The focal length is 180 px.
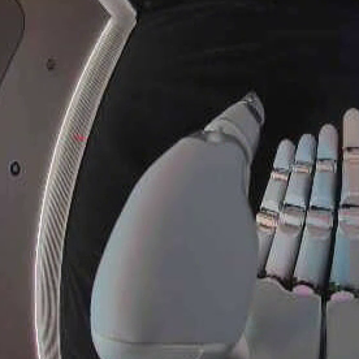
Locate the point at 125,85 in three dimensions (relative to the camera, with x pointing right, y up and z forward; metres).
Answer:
(-0.384, 0.496, 1.119)

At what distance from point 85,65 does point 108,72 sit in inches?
7.92

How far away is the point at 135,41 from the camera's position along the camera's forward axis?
126.3cm

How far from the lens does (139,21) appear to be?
1.359 metres

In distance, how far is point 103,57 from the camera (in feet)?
4.127

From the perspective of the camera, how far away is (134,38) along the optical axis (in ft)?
4.254

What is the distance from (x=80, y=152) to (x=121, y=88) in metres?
0.472

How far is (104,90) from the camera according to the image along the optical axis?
4.261 feet

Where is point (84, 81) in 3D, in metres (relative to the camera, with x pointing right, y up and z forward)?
(-0.750, 0.566, 1.182)

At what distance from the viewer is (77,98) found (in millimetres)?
1164

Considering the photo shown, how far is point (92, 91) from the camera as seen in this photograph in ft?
4.055

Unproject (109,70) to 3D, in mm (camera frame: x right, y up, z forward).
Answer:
(-601, 686, 1309)

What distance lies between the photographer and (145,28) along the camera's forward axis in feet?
4.100

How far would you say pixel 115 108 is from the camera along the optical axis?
110.7 centimetres
